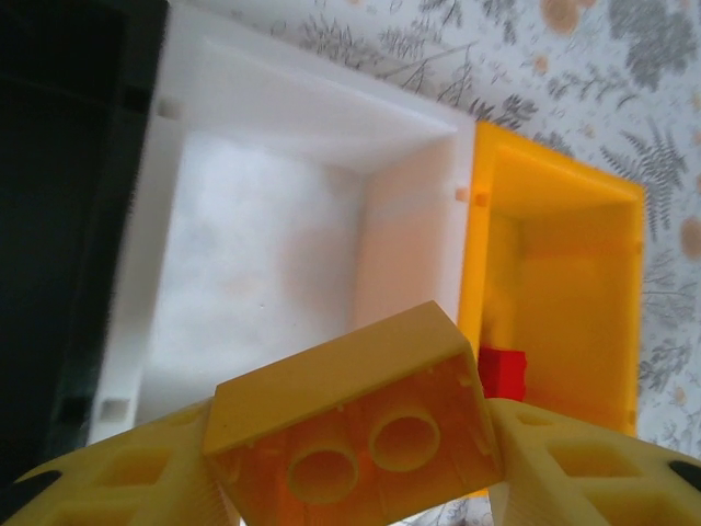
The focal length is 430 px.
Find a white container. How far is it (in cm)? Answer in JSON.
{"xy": [298, 214], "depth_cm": 22.3}
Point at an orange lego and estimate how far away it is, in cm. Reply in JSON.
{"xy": [364, 430], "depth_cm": 7.9}
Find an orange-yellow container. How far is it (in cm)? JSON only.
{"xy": [553, 269], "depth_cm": 26.4}
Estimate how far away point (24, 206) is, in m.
0.172
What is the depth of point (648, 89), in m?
0.370
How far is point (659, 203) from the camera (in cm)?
36.8
